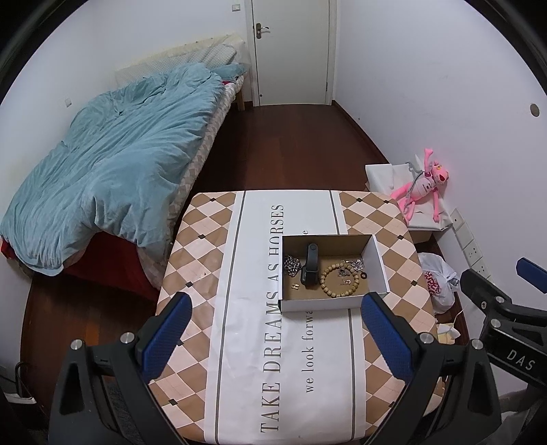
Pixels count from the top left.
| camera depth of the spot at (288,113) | 197.9 centimetres. |
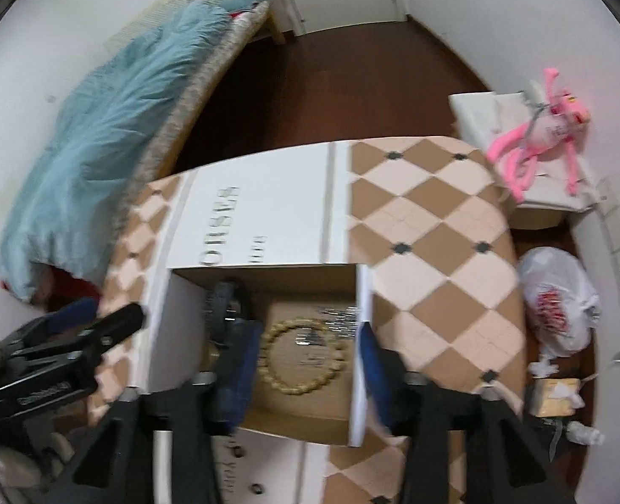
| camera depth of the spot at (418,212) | 25.0 centimetres. |
